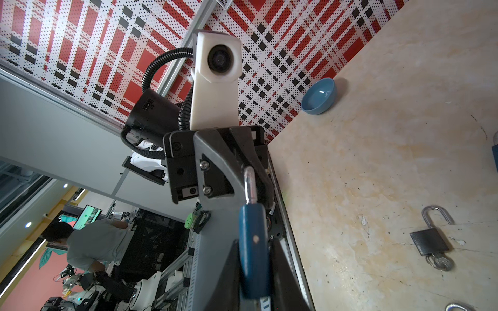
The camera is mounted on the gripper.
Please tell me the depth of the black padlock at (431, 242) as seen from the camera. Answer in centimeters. 24.2 cm
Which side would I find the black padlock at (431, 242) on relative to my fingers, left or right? Right
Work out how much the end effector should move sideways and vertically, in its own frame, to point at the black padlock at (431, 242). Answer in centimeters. Right by 25.0 cm and down by 12.7 cm
